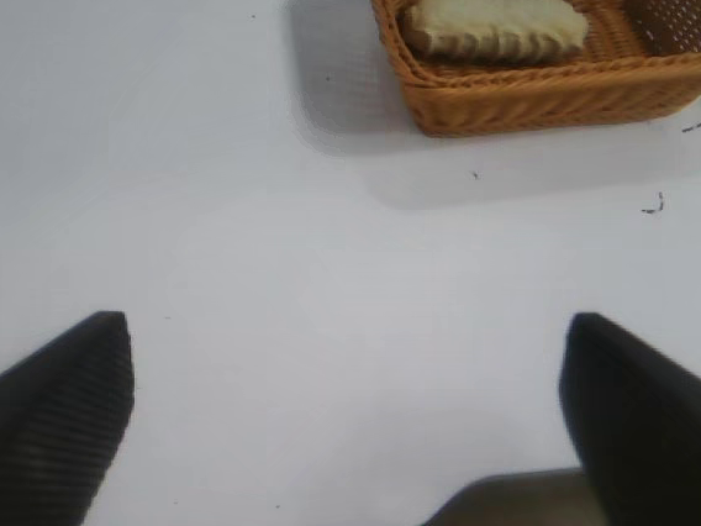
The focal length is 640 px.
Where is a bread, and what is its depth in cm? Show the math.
Position in the image: (495, 26)
Edges: (404, 23), (588, 29)
Size in pixels = sqrt((588 - 404)^2 + (29 - 23)^2) = 184 px
Actual size: about 13.1 cm
Distance from the camera = focal length * actual size / size in pixels = 640 * 13.1 / 184 = 45.6 cm
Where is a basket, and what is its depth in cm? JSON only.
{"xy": [543, 106], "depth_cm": 40.8}
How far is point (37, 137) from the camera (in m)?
0.432
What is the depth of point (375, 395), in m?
0.334
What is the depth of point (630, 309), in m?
0.367
